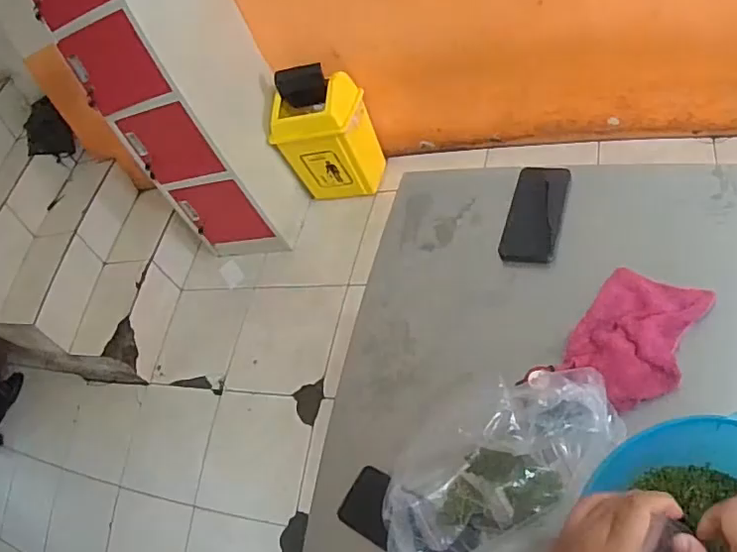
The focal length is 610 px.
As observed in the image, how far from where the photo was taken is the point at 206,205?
2111 millimetres

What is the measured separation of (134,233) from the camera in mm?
2314

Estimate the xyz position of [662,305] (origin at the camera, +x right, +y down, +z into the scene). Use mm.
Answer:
(349, 37, 666)

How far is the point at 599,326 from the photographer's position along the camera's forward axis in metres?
0.680

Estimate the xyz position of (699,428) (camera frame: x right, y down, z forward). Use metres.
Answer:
(0.261, 0.128, 0.429)

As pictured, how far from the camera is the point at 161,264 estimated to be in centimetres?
224.4

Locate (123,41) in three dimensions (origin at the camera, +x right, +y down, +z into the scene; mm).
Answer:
(-714, -599, 1477)

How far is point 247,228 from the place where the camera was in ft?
7.047

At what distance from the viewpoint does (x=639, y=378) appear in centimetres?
62.3

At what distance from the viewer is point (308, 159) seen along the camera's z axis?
2.084 meters

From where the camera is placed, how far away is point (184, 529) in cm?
178.1

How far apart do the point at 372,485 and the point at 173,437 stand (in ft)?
4.873

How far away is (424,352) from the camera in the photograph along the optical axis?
0.789 m
